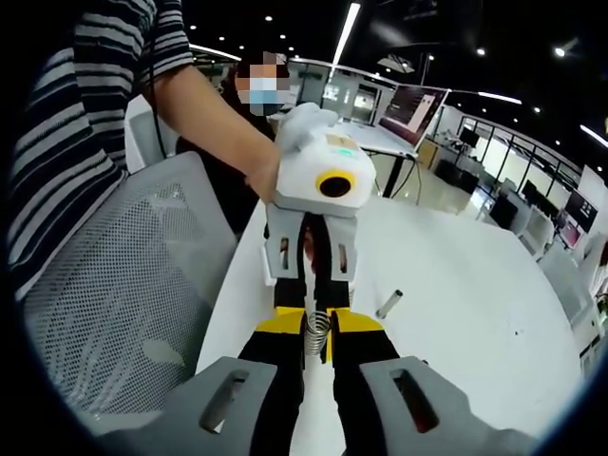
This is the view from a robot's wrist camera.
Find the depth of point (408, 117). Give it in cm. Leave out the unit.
57.4
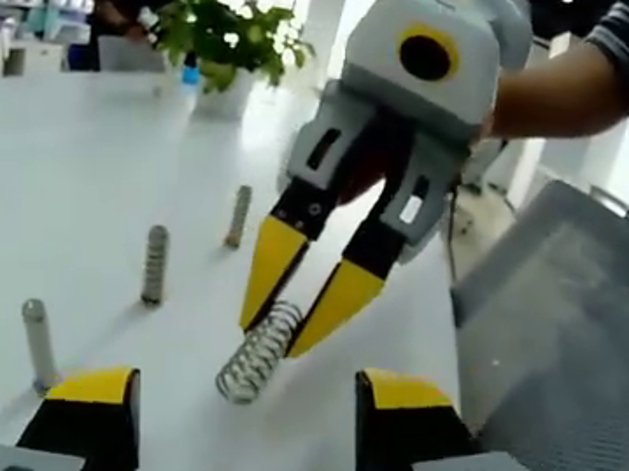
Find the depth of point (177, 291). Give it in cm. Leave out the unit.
25.6
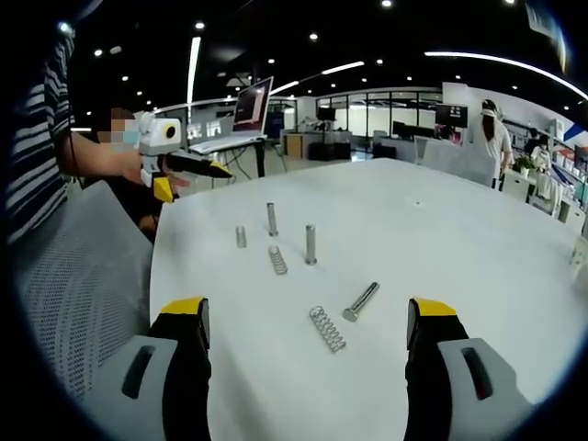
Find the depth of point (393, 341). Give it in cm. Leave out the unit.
14.4
